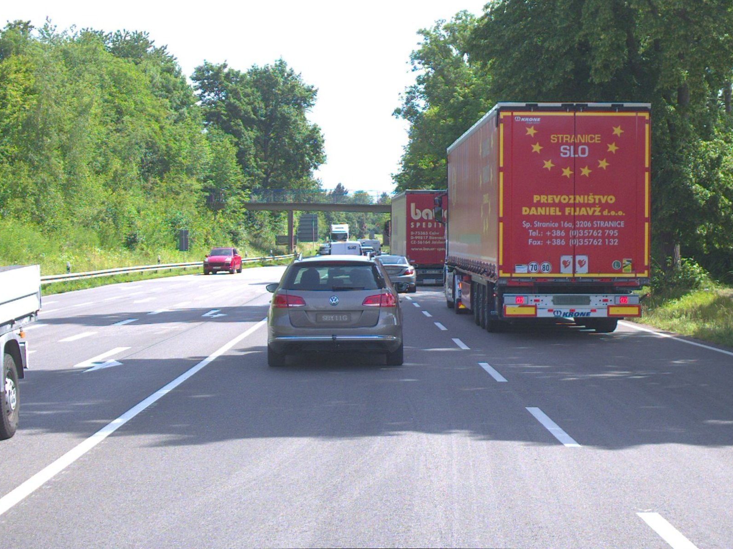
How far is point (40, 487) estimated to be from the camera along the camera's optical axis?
33.3 feet

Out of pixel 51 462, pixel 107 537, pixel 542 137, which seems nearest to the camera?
pixel 107 537

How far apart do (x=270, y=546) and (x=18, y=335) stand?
5.16 m

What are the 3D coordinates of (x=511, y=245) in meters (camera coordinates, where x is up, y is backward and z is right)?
(0.47, -25.77, 2.38)

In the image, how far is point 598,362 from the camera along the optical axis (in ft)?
69.3

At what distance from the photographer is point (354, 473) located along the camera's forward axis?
10669 millimetres

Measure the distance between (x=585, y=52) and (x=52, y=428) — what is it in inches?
1233

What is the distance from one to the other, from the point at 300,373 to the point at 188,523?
10624 millimetres

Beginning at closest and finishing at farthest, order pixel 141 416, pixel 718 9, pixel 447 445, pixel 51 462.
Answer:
pixel 51 462
pixel 447 445
pixel 141 416
pixel 718 9

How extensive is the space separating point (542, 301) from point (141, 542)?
59.0ft

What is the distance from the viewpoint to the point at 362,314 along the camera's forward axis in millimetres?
19130

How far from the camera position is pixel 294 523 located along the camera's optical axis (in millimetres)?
8739

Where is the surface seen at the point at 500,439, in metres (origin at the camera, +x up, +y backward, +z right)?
(-1.33, -12.71, 1.08)

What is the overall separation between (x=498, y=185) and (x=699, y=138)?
53.4ft

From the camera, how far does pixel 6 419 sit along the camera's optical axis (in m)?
12.4

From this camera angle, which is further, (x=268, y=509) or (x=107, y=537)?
(x=268, y=509)

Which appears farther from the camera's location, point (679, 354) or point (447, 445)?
point (679, 354)

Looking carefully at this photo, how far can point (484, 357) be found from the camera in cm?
2211

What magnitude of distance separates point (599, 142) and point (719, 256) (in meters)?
26.1

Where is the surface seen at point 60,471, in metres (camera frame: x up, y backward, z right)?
(-1.36, -10.89, -2.12)

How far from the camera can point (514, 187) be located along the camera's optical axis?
2529 cm

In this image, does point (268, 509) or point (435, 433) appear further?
point (435, 433)

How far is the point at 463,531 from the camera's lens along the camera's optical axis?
27.6ft
